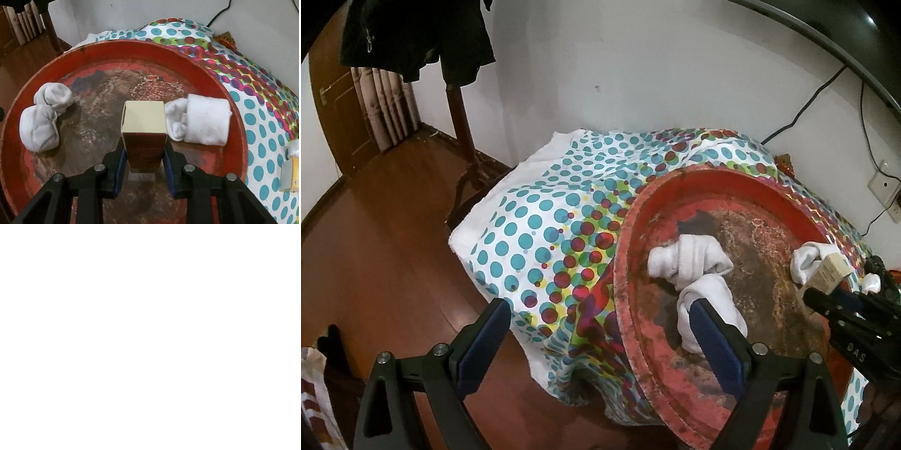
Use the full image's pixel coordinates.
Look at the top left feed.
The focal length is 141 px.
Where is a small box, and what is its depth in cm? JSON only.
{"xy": [144, 128], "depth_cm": 8.7}
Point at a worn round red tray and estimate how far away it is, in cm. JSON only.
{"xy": [225, 93], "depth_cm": 16.5}
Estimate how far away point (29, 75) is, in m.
1.138
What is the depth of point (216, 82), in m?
0.176
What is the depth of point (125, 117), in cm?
9.1
